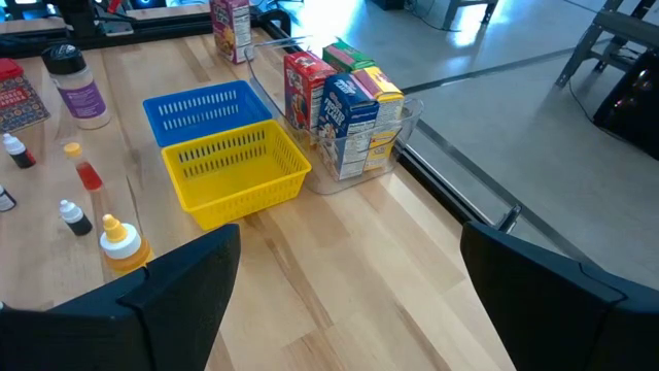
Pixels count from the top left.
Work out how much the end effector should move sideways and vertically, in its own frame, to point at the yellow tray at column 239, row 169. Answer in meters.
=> The alignment correction needed for the yellow tray at column 239, row 169 in the gripper's frame is 0.133 m to the left and 0.088 m down.
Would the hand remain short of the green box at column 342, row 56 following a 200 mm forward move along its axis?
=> yes
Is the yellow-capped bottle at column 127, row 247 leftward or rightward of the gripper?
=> Looks like left.
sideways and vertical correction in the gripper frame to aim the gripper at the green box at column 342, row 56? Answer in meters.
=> The sideways and vertical offset from the gripper's axis to the green box at column 342, row 56 is 0.010 m to the right and 0.060 m up.
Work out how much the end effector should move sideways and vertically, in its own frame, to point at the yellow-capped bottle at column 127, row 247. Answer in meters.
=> Move the gripper 0.174 m to the left and 0.087 m down.
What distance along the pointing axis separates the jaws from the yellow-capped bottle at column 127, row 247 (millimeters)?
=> 140 mm ahead.
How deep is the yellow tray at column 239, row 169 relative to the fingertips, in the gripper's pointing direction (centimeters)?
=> 35.0 cm forward.
